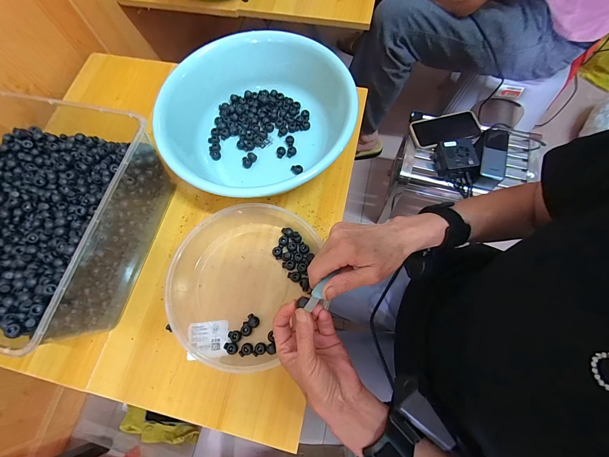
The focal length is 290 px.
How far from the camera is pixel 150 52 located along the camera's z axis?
814mm

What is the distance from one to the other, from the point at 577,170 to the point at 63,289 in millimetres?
545

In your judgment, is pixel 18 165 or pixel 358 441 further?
pixel 18 165

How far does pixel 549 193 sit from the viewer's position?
32.2 centimetres

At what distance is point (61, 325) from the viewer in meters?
0.331

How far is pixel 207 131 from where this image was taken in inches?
20.81

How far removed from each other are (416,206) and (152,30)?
996mm

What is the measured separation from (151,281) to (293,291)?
22.3 cm

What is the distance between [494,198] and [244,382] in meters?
0.398

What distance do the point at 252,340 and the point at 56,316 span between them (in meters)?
0.226

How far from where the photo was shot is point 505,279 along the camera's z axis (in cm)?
36.3

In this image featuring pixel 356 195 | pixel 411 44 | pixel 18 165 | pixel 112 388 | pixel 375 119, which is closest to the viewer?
pixel 112 388

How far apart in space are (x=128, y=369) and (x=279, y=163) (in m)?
0.382

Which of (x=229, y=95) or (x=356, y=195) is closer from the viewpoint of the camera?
(x=229, y=95)

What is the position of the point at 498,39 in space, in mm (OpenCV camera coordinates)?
(430, -421, 653)

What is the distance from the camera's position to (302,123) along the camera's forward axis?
0.529 meters

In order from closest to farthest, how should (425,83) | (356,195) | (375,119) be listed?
1. (375,119)
2. (356,195)
3. (425,83)

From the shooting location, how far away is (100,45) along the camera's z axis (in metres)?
0.674

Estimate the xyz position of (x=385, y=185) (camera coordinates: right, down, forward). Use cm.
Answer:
(28.3, -15.2, 102.9)

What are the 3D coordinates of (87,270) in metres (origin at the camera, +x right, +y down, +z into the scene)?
(-0.263, 0.051, 0.355)

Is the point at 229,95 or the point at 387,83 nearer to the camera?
the point at 229,95

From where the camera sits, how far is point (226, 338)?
41.1cm

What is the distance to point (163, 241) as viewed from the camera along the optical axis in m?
0.475
